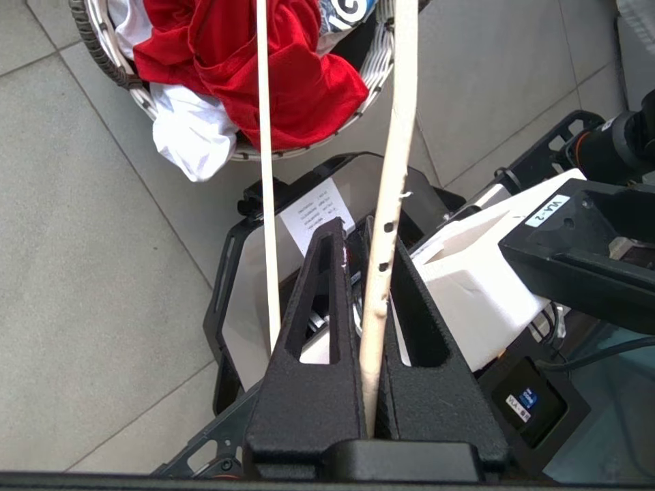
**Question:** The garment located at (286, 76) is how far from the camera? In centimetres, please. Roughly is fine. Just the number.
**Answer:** 46

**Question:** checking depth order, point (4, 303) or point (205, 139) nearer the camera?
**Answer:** point (205, 139)

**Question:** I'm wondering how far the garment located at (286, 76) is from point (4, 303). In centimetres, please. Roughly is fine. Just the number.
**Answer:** 60

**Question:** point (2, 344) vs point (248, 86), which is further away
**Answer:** point (2, 344)

